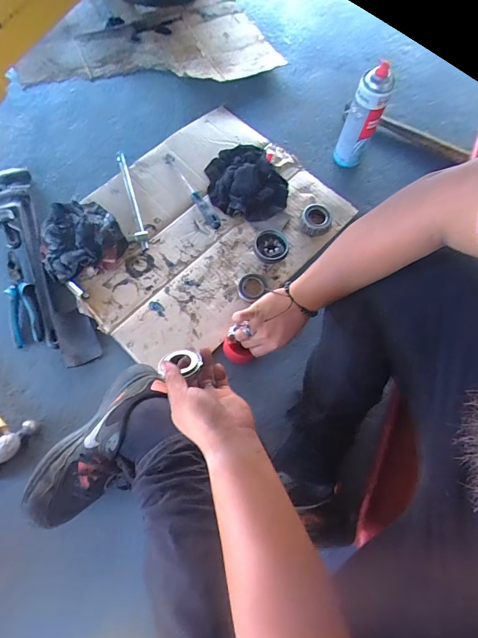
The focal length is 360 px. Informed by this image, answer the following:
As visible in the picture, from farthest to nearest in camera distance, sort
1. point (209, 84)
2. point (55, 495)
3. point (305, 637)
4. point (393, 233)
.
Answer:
point (209, 84), point (55, 495), point (393, 233), point (305, 637)

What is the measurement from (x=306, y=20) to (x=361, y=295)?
0.93 metres

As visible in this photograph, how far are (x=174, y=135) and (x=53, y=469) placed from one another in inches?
28.50

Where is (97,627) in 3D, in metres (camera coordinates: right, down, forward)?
(-0.209, 0.458, 0.527)

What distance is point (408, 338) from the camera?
0.51 meters

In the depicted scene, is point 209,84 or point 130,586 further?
point 209,84

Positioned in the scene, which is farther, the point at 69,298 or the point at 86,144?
the point at 86,144

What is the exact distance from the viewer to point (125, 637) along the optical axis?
0.52 m

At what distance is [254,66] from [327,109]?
21.2 cm

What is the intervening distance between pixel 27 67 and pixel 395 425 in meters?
1.18

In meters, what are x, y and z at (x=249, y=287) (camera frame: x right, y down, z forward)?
(0.022, -0.064, 0.722)

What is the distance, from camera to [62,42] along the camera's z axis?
926mm

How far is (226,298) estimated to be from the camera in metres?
0.72

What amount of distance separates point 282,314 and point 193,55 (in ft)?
2.55

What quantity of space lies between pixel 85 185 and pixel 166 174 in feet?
0.61

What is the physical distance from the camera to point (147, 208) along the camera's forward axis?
75.8cm

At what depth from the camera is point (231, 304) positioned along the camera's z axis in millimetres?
712

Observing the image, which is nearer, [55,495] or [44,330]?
[55,495]

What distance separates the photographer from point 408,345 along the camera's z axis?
0.52 meters

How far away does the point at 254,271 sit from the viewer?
0.74 metres

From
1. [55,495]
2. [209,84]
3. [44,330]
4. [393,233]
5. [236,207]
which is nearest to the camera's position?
[393,233]

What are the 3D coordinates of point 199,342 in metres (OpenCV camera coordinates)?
(-0.077, 0.045, 0.686)

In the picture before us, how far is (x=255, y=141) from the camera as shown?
832 mm
